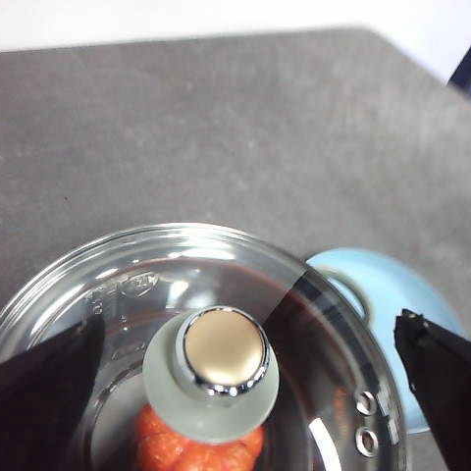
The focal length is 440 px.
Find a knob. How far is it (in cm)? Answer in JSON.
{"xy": [222, 347], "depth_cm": 21.4}
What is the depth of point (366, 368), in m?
0.294
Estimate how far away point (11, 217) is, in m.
0.455
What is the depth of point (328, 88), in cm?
80.4
